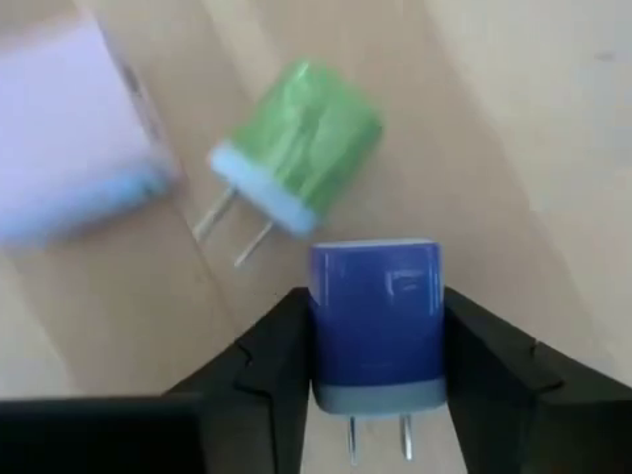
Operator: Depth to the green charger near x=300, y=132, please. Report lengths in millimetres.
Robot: 98 millimetres
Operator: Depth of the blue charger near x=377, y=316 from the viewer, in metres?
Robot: 0.086 metres
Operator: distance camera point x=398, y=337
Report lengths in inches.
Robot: 3.4 inches
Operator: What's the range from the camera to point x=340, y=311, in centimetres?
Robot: 8.7 centimetres
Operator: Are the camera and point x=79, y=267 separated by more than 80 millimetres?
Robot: Yes
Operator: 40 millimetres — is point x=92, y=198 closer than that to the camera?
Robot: No
